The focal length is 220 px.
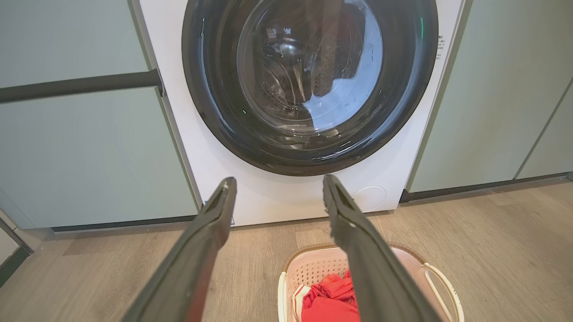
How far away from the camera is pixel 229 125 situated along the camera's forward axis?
47.2 cm

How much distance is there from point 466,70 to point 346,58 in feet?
0.984

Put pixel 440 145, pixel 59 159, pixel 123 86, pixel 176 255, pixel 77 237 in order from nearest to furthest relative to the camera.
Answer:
pixel 176 255 < pixel 123 86 < pixel 59 159 < pixel 440 145 < pixel 77 237

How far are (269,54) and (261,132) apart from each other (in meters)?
0.165

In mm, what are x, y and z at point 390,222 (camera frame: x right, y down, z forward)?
(339, 221, 704)

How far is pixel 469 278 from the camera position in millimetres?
540

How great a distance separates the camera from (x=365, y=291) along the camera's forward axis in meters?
0.063

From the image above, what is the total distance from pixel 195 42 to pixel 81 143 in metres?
0.374

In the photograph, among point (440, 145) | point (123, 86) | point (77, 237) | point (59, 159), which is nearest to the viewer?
point (123, 86)

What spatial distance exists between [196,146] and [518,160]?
991 mm

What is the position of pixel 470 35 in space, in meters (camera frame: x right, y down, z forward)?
(0.403, -0.260, 0.458)

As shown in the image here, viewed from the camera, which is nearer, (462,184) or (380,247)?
(380,247)

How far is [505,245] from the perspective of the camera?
61.0cm

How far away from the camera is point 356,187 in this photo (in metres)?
0.634

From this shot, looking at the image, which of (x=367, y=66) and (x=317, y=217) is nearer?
(x=367, y=66)

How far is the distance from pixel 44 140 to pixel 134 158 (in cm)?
19.5

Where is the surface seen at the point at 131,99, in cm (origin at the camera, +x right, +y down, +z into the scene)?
(-31.8, -11.3, 44.6)

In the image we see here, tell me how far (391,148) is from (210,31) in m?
0.491

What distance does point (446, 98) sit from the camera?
1.738 ft

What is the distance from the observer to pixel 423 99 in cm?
50.7

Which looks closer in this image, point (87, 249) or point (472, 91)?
point (472, 91)

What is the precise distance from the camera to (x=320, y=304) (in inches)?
17.64

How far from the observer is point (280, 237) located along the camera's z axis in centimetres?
66.9
